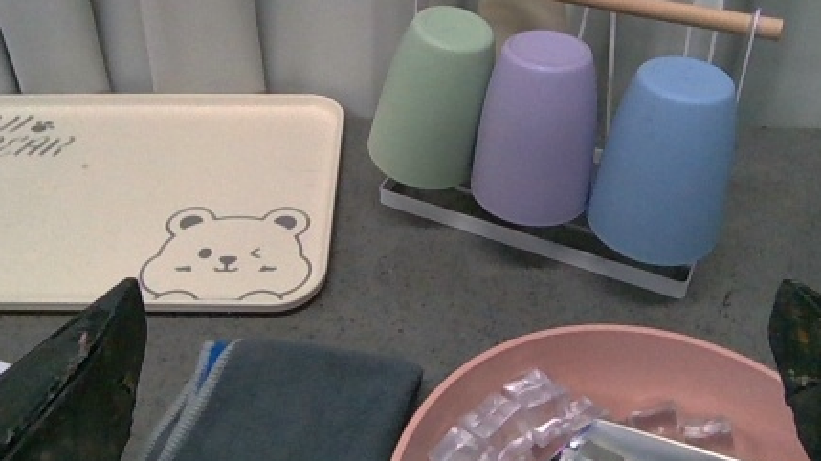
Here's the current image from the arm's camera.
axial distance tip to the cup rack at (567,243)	33.7cm.
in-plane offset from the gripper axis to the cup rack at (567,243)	11.9cm to the right; 26.1cm down.
